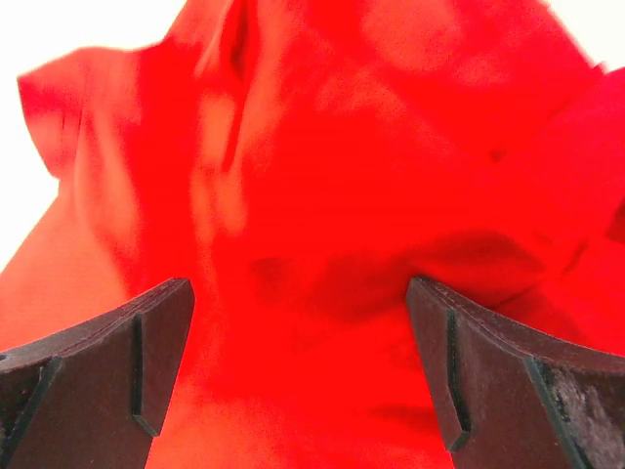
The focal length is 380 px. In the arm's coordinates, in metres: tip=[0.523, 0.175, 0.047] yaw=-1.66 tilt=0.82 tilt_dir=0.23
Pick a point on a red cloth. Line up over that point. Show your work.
Red cloth: pixel (296, 155)
Going straight down, the gripper lands at: (302, 285)
Offset right in the image ≈ 0.000 m
Offset up in the image ≈ 0.050 m
Image right, in the arm's axes = (cos(yaw), sin(yaw)) = (cos(-1.66), sin(-1.66)) = (-0.089, -0.996)
Image up, in the arm's axes = (-sin(yaw), cos(yaw)) = (0.996, -0.089)
Move = offset right * image right + offset up * image up = 0.000 * (-0.089, -0.996) + 0.050 * (0.996, -0.089) = (0.050, -0.004) m
New position = tip + move = (0.523, 0.175) + (0.050, -0.004) = (0.573, 0.171) m
Length of the move = sqrt(0.050^2 + (-0.004)^2) = 0.050 m
Already lined up (within 0.02 m)? 0.050 >= 0.02, so no
